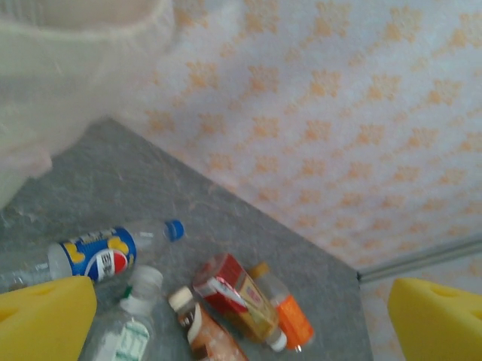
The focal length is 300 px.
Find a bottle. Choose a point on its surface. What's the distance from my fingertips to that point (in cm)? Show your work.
Where the fingertips would meet: at (241, 290), depth ≈ 9.4 cm
Bottle: at (99, 255), depth ≈ 32.6 cm
Forward = object depth - fingertip depth = 32.6 - 9.4 = 23.2 cm
Right of the fingertips ≈ -15.4 cm
Down from the fingertips ≈ 4.7 cm
Distance = √(forward² + right² + down²) = √(23.2² + (-15.4)² + 4.7²) = 28.2 cm
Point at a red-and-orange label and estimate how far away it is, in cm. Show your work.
Pixel: (295, 325)
Opposite edges: (282, 303), (303, 345)
Size in the image = √((303 - 282)² + (345 - 303)²) = 47 px
True size ≈ 7.5 cm
Distance = focal length × true size / size in the image = 300 × 7.5 / 47 = 47.9 cm
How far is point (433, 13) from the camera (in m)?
0.380
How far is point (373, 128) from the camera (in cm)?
51.9
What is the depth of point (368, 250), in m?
0.831
